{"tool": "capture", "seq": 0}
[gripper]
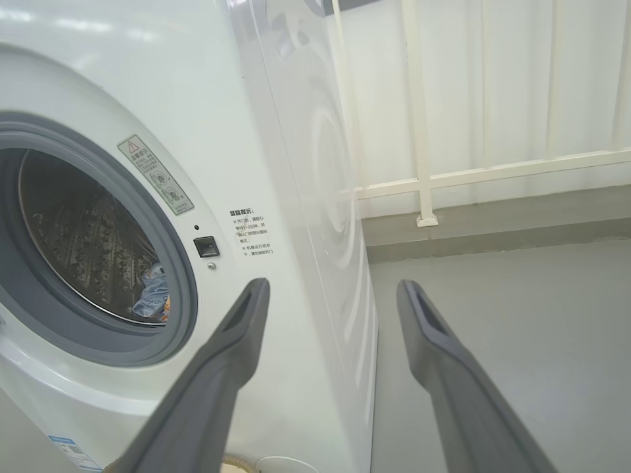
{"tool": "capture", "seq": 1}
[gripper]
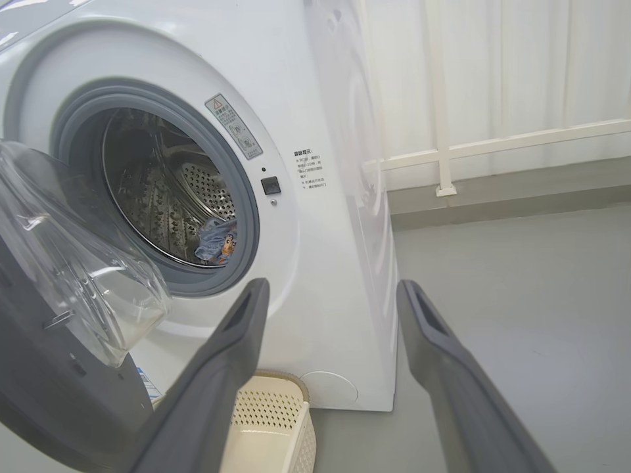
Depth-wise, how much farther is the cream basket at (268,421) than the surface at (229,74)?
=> 24.8 cm
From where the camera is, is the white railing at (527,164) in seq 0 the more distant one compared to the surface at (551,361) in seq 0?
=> Yes
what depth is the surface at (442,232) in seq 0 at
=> 114.2 cm
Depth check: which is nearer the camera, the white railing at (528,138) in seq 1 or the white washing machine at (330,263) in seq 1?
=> The white washing machine
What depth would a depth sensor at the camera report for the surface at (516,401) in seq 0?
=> 56.7 cm
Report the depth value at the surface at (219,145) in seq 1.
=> 41.9 cm
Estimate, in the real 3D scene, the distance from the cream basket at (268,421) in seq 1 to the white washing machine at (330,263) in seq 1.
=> 38.7 cm
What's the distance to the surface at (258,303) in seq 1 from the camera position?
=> 9.7 cm
